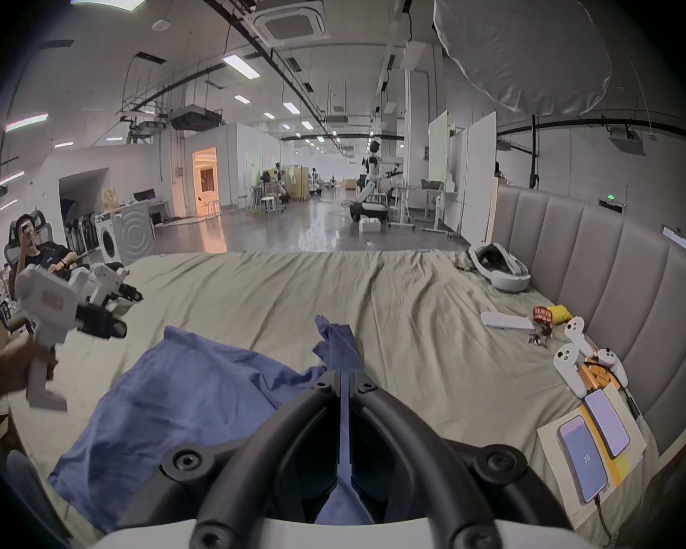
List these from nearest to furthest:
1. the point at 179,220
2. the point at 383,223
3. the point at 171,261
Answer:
1. the point at 171,261
2. the point at 383,223
3. the point at 179,220

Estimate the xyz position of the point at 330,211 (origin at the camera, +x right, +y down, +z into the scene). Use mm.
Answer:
(-309, -1527, 5196)

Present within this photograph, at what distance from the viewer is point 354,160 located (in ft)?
20.406

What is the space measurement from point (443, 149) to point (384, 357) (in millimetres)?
3933

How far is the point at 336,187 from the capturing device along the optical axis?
20.847 ft

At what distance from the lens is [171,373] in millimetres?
303

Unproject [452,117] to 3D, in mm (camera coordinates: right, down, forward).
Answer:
(2930, -4263, 4484)

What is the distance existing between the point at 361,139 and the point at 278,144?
2676 mm

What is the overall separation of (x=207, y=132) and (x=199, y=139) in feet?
1.085

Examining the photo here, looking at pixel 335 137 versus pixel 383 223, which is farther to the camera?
pixel 335 137

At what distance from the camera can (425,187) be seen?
10.931 feet

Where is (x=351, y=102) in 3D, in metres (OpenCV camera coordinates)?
(0.250, -5.573, 5.719)

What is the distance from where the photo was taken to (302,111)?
5855mm

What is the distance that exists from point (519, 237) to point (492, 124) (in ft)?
7.002

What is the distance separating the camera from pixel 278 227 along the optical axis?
3.998 metres

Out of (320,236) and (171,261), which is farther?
(320,236)

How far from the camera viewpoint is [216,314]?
495 millimetres

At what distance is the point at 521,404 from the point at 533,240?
2.032 ft

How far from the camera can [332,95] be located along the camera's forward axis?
5.609 m

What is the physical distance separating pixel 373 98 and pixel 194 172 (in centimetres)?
622.6

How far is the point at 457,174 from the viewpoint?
309.2 centimetres

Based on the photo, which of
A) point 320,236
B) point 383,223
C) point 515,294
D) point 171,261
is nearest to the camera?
point 515,294
